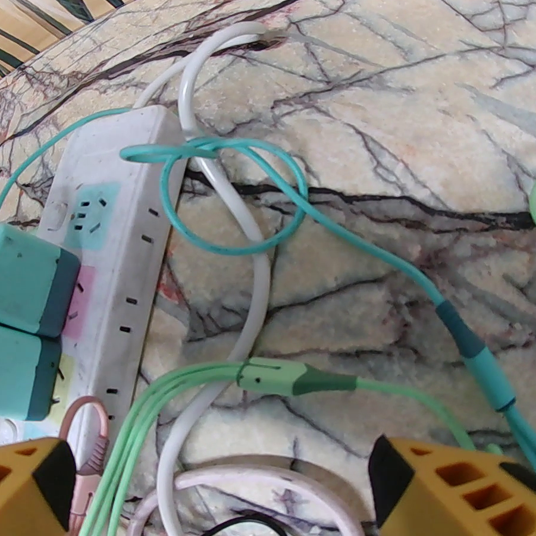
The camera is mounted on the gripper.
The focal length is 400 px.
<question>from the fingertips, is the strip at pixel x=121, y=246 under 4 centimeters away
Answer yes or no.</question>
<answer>No</answer>
